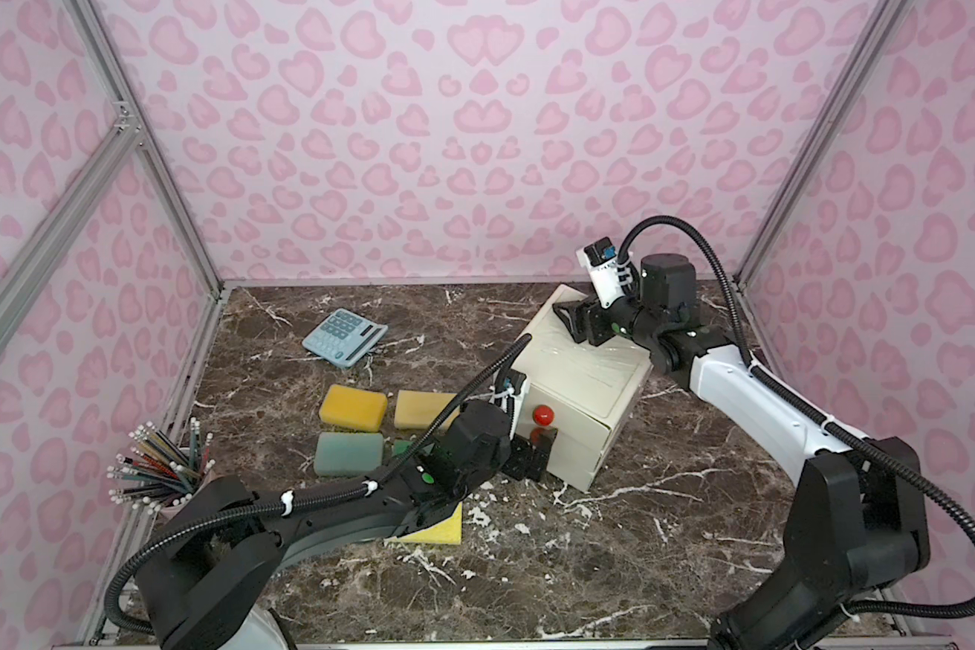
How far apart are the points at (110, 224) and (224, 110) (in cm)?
27.3
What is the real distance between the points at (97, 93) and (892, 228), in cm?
128.2
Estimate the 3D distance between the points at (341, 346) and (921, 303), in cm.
95.9
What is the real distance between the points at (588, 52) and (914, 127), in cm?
49.5
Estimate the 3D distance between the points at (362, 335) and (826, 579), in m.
0.831
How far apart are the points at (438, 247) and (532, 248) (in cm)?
20.5
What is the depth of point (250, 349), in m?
1.125
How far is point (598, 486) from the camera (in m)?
0.928
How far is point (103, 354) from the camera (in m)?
0.914
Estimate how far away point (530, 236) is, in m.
1.192
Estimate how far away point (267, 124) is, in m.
0.990
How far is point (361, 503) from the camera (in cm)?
54.9
